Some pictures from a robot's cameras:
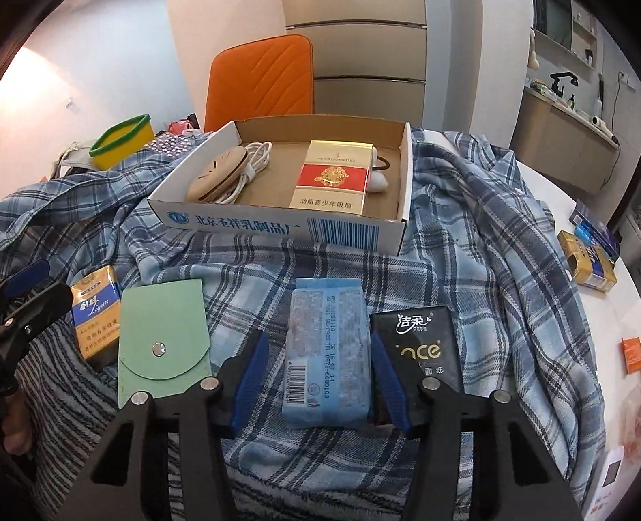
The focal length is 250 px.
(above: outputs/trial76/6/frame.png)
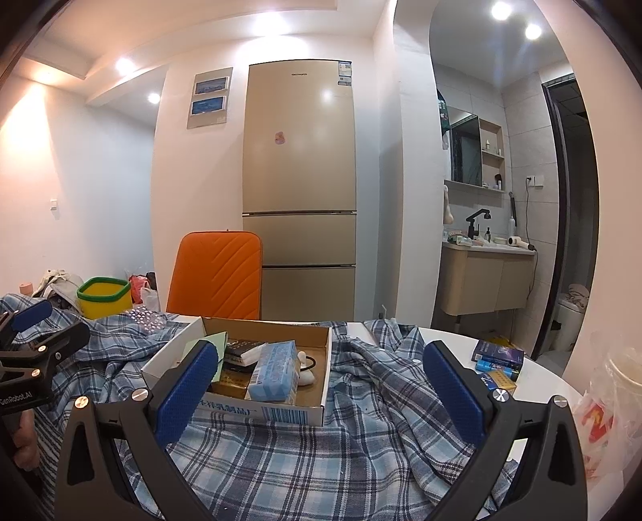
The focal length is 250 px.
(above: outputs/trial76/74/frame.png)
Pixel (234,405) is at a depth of 22.9 cm.
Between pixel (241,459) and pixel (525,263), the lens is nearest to pixel (241,459).
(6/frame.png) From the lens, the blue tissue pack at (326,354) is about 11.4 cm away.
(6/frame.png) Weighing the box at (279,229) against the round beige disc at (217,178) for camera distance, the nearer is the box.
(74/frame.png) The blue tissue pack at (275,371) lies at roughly 24.0 cm from the camera.
